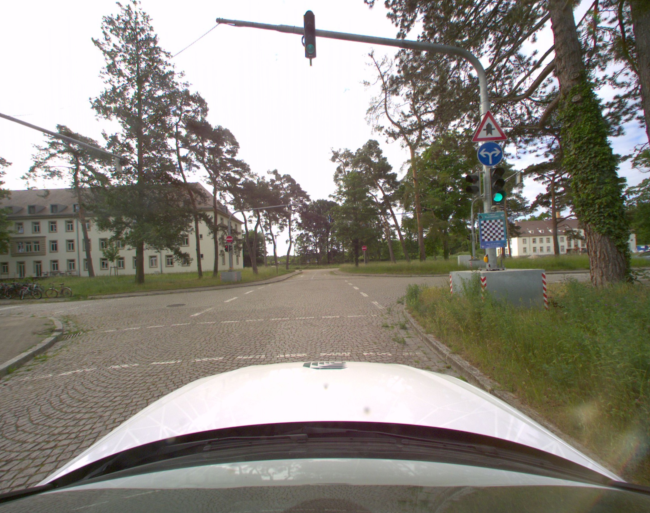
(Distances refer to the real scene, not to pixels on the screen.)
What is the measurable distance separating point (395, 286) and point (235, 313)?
906 cm

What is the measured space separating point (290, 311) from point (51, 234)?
61.4 m

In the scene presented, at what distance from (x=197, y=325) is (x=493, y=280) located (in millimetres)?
7330

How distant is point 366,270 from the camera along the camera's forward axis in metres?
31.7

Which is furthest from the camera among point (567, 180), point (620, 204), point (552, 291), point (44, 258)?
point (44, 258)

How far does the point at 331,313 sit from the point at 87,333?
7.02 meters

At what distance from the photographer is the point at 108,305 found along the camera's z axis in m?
12.1

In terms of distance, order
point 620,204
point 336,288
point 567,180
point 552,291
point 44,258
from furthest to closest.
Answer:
point 44,258 > point 336,288 > point 567,180 > point 620,204 > point 552,291

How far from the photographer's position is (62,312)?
11.0 metres

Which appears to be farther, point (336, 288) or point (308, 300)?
point (336, 288)

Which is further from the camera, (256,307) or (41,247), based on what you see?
(41,247)

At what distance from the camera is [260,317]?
7582 millimetres

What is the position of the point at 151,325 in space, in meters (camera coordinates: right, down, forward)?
(-4.96, 1.96, 7.37)

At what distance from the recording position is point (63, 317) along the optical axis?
10.1 meters

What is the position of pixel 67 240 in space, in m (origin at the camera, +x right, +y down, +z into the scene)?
(-46.06, -2.85, 46.14)

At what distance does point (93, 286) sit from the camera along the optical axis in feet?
65.5

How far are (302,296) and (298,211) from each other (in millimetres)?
41659

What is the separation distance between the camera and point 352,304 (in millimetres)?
9097

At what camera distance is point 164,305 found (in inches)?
442

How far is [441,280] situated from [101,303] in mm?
15944

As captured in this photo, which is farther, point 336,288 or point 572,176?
point 336,288

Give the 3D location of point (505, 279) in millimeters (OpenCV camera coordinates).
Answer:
(3960, 508, 5806)

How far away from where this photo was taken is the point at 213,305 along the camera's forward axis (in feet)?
34.8
